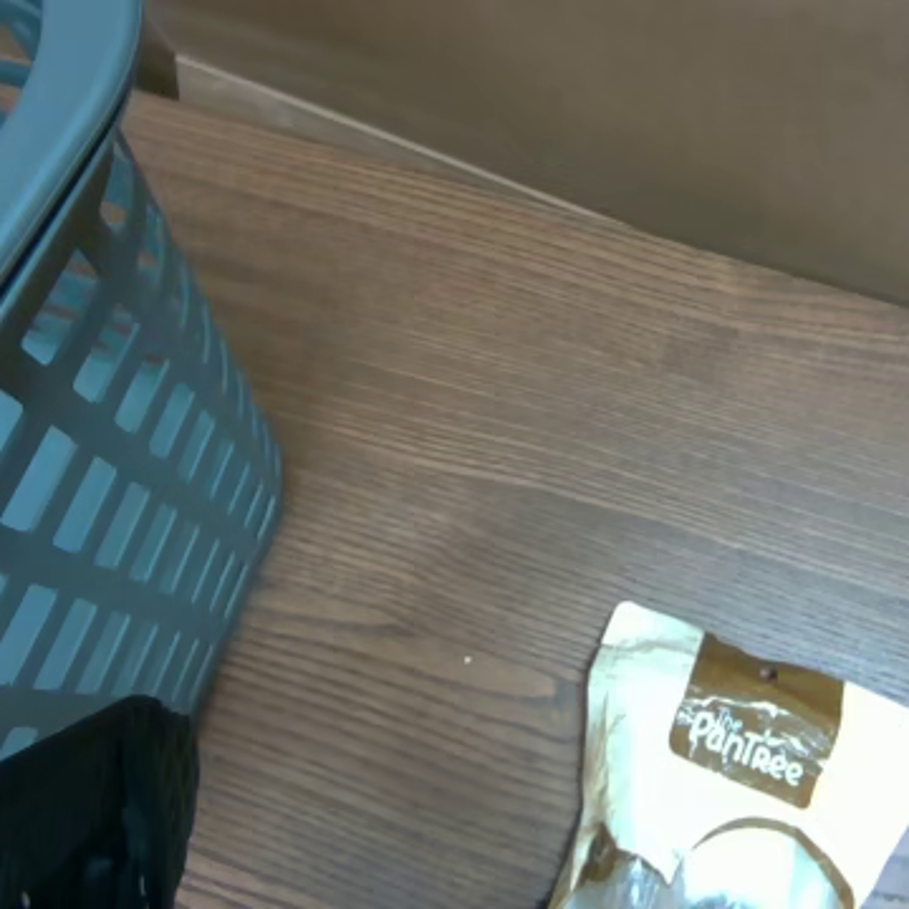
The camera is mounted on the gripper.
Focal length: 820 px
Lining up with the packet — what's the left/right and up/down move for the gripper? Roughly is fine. The horizontal and vertical correction to target the packet is 0.08 m right and 0.21 m down.
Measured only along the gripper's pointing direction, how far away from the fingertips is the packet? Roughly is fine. Projected onto the approach axis, the distance from the fingertips to the packet comes to 0.19 m.
